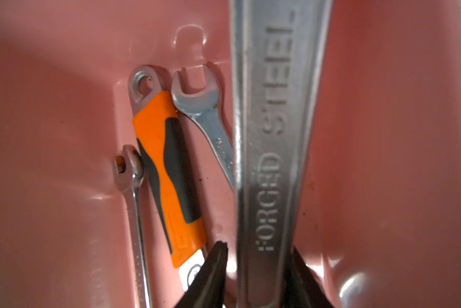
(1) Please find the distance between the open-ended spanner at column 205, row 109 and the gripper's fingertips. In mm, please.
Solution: approximately 87 millimetres
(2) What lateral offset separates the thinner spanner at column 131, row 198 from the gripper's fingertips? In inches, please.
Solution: 3.2 inches to the left
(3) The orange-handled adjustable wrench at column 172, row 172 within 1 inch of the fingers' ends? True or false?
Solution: false
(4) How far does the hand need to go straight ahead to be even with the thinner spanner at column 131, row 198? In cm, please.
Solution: approximately 3.0 centimetres
